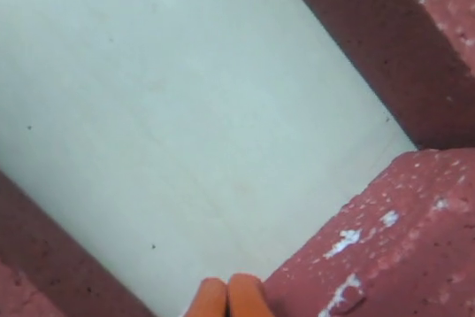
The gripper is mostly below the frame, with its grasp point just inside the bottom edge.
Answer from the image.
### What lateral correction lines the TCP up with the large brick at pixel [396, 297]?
46 mm to the right.

